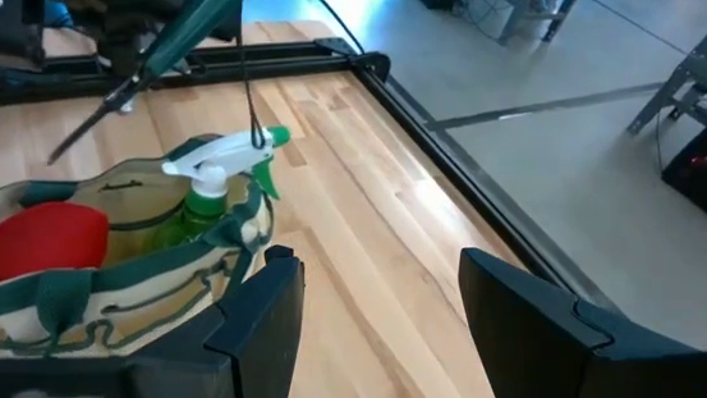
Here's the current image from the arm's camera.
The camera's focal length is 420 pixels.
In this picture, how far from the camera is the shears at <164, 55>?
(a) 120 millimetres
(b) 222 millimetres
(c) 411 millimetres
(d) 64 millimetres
(b) 222 millimetres
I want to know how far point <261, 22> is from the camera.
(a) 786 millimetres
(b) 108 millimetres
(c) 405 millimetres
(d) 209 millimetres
(a) 786 millimetres
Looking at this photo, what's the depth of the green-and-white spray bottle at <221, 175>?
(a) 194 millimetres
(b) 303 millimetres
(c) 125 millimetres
(b) 303 millimetres
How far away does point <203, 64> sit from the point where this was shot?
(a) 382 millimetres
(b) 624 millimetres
(b) 624 millimetres
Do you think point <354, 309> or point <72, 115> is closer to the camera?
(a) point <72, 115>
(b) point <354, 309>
(b) point <354, 309>
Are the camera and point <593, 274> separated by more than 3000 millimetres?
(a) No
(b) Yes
(a) No
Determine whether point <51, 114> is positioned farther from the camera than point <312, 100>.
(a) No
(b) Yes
(a) No
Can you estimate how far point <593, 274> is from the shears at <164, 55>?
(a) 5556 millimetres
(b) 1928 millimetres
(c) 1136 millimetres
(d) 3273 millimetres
(b) 1928 millimetres
